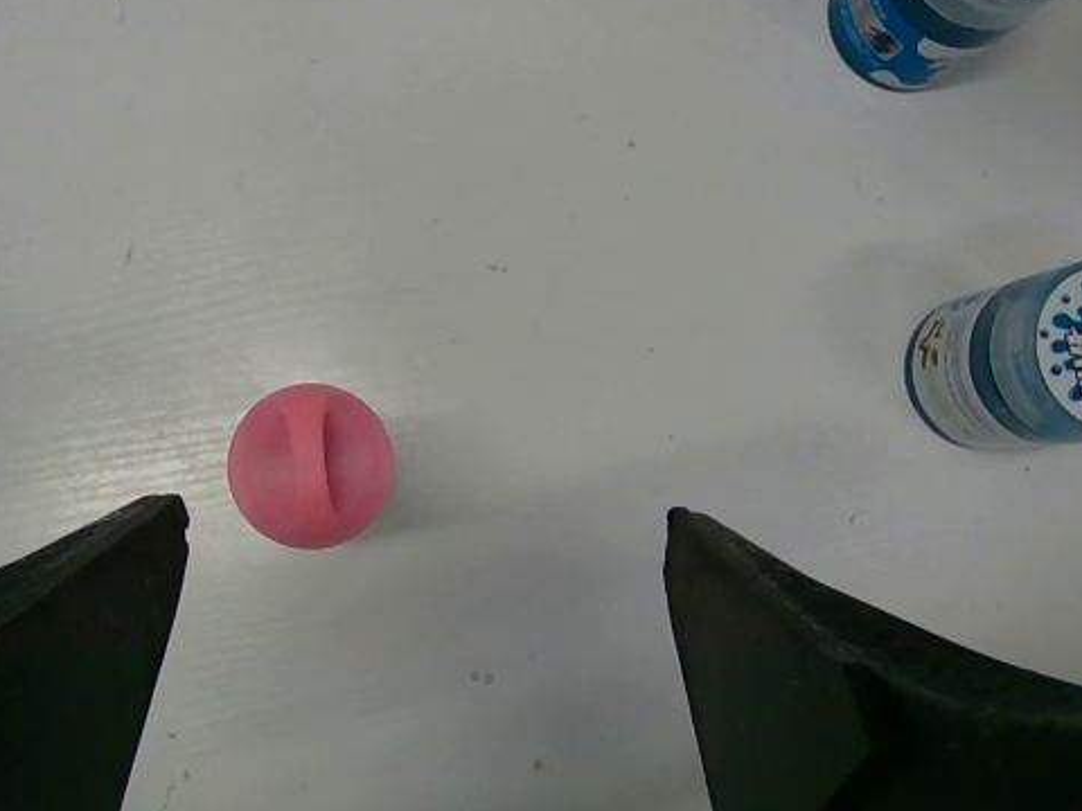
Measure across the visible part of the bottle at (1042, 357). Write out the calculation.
Physical size ≈ 5.9 cm
Edges: (1034, 276), (1051, 442)
Size in pixels = √((1051 − 1034)² + (442 − 276)²) = 167 px
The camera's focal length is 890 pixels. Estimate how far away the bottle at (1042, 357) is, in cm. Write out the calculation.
Depth = focal length × physical size / size in pixels = 890 × 5.9 / 167 = 31.4 cm
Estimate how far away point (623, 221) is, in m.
0.359
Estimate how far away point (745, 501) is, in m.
0.356
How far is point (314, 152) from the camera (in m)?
0.348
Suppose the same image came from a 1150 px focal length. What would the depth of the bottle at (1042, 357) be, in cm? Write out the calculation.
Depth = focal length × physical size / size in pixels = 1150 × 5.9 / 167 = 40.6 cm
